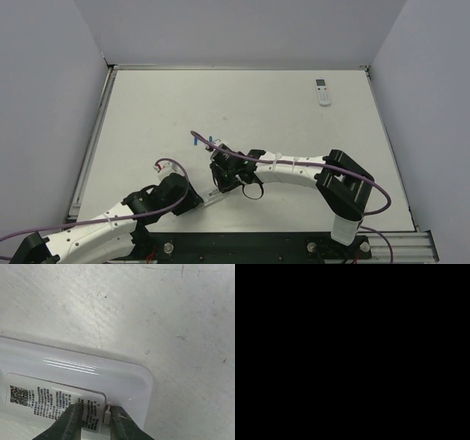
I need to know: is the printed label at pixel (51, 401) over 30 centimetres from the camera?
No.

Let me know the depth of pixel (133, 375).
Approx. 15.1 centimetres.

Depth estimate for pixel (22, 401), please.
Approx. 15.3 centimetres.

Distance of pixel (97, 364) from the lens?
Approx. 15.3 centimetres.

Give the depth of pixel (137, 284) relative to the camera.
Approx. 14.9 centimetres.

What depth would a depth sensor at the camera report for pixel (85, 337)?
Approx. 16.1 centimetres.

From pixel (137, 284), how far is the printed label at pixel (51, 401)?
Approx. 7.5 centimetres.

